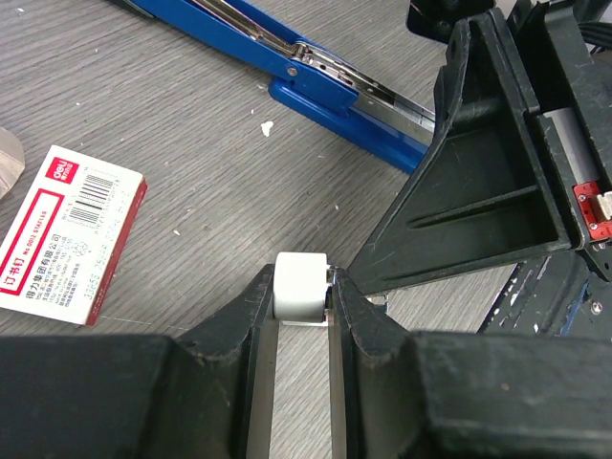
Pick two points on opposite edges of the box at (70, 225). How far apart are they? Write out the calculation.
Actual size ≈ 6.7 cm
Edges: (36, 315), (96, 158)
Size in pixels = √((96 − 36)² + (315 − 158)²) = 168 px
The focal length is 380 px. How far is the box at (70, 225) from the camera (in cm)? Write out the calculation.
Distance = focal length × actual size ÷ size in pixels = 380 × 6.7 ÷ 168 = 15.2 cm
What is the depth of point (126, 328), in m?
0.166
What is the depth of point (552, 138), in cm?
13.0
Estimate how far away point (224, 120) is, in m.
0.212
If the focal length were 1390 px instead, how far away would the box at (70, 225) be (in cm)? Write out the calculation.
Distance = focal length × actual size ÷ size in pixels = 1390 × 6.7 ÷ 168 = 55.4 cm
